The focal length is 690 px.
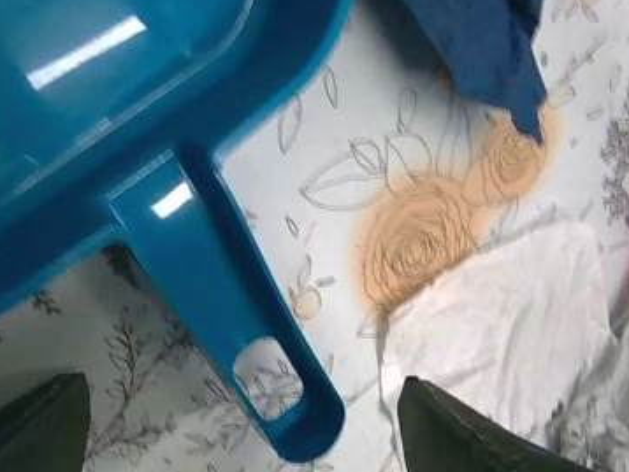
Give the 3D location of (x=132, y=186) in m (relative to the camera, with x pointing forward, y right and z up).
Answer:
(0.124, -0.033, 0.009)

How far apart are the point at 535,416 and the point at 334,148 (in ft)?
0.445

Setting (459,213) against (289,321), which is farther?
(459,213)

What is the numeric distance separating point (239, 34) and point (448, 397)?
0.269ft

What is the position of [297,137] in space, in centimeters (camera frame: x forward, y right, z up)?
(16.2, -0.4, 2.2)

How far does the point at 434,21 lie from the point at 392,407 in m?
0.108

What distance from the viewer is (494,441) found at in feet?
0.339

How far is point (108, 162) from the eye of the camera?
0.129m

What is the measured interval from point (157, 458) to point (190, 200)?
71 mm

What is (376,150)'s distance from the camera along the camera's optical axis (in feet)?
0.580

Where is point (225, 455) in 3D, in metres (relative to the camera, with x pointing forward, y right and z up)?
(0.174, -0.023, -0.057)

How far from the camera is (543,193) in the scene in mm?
218

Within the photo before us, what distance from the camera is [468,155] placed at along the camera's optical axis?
0.642 feet

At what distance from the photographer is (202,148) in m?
0.124

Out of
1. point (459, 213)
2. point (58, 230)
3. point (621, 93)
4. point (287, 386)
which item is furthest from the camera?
point (621, 93)

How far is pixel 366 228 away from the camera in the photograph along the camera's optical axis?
0.181m

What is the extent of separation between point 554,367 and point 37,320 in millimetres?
178

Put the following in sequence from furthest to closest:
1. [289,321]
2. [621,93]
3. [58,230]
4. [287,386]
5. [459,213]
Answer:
[621,93] > [459,213] > [287,386] > [289,321] > [58,230]

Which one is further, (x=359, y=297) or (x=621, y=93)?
(x=621, y=93)

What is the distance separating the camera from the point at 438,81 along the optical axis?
18.2 centimetres

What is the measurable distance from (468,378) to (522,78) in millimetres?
92

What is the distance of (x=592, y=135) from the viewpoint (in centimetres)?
22.4

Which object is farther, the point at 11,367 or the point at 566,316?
the point at 566,316
